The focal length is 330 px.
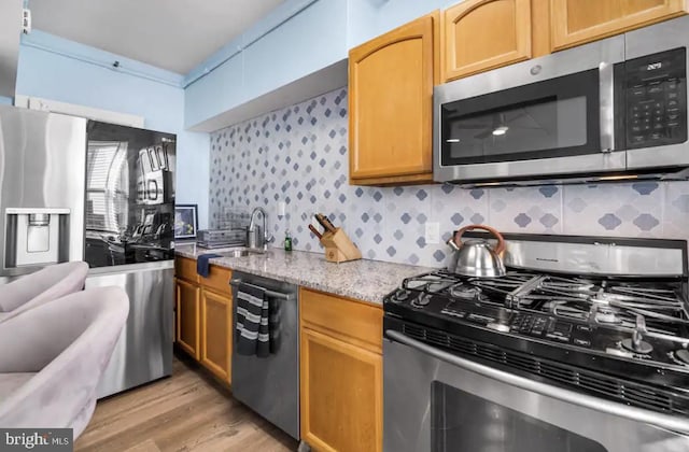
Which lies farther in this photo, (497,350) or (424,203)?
(424,203)

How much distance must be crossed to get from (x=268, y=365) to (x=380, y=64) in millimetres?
1637

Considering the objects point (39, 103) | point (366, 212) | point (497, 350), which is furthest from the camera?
point (39, 103)

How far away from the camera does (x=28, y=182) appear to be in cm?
173

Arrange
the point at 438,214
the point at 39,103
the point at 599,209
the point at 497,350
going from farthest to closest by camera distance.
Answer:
1. the point at 39,103
2. the point at 438,214
3. the point at 599,209
4. the point at 497,350

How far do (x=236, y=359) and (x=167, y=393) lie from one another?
653mm

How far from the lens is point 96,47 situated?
109 inches

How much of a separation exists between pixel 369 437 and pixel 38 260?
75.7 inches

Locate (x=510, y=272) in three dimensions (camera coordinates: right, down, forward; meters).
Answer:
(0.74, 0.21, 1.47)

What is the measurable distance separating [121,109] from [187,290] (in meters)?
1.84

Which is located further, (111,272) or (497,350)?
(111,272)

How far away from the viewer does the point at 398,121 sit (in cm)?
158

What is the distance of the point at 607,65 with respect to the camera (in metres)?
1.04

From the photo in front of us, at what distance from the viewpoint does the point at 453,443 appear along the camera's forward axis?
3.42ft

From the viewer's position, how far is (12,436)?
19.7 inches

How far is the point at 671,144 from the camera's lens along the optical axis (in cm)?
95

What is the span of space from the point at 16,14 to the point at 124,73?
2.16m

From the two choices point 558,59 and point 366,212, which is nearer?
point 558,59

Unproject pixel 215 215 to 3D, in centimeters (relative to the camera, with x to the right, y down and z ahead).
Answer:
(-137, -11, 351)

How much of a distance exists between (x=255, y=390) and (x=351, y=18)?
2091mm

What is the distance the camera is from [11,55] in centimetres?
144

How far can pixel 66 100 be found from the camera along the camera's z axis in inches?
106

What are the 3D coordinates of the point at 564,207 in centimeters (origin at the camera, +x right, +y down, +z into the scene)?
(94, -8, 141)
